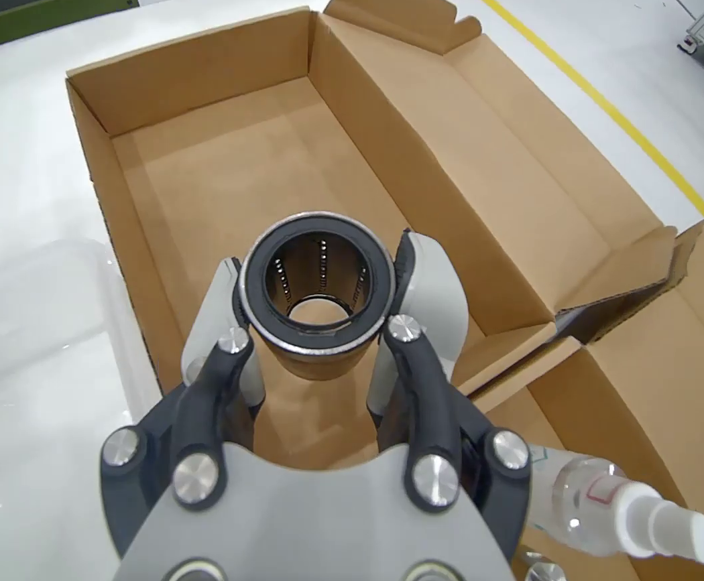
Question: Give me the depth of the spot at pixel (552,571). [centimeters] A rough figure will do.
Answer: The spot at pixel (552,571) has a depth from the camera of 17 cm.

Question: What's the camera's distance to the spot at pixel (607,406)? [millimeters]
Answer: The spot at pixel (607,406) is at a depth of 198 mm.

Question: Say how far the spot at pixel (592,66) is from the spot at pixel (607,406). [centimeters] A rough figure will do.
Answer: Straight-line distance, the spot at pixel (592,66) to the spot at pixel (607,406): 207 cm.

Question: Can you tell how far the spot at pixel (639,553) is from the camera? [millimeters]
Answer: The distance from the camera to the spot at pixel (639,553) is 117 mm.

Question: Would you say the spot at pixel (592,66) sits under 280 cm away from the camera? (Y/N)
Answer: Y.

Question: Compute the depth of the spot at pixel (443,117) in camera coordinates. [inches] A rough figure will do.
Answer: The spot at pixel (443,117) has a depth from the camera of 10 in.

